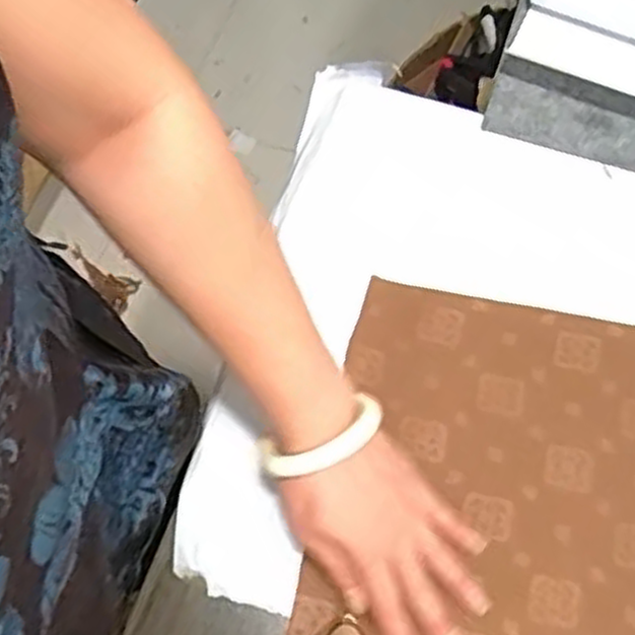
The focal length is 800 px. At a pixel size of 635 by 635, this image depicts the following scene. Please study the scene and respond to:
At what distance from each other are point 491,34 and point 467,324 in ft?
2.56

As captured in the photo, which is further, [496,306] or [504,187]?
[504,187]

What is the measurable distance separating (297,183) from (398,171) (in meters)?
0.09

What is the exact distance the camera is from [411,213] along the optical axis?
0.73m

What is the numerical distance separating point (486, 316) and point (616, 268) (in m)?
0.14

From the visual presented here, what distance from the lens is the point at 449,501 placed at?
0.58 m

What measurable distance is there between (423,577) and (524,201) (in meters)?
0.34

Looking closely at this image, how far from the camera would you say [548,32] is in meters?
0.74

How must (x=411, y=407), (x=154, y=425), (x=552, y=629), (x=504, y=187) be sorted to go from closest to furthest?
(x=154, y=425) < (x=552, y=629) < (x=411, y=407) < (x=504, y=187)

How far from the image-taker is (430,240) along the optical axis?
2.399 feet

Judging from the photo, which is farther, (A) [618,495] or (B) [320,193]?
(B) [320,193]

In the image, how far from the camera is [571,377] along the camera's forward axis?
61.6 cm

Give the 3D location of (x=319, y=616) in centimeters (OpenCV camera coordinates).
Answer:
(0.3, 20.4, 57.2)

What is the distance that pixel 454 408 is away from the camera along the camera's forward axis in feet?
2.03

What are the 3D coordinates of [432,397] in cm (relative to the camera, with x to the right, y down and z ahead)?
(9.0, 6.2, 62.3)

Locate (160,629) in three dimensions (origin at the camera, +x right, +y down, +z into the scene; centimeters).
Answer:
(-10.3, 21.0, 57.8)

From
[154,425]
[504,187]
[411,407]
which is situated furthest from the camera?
[504,187]

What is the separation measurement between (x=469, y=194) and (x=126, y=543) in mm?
411

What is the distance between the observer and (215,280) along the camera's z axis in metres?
0.44

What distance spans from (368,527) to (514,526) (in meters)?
0.12

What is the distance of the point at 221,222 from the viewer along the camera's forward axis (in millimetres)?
426

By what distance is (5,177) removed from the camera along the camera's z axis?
10.17 inches

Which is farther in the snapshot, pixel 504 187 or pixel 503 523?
pixel 504 187
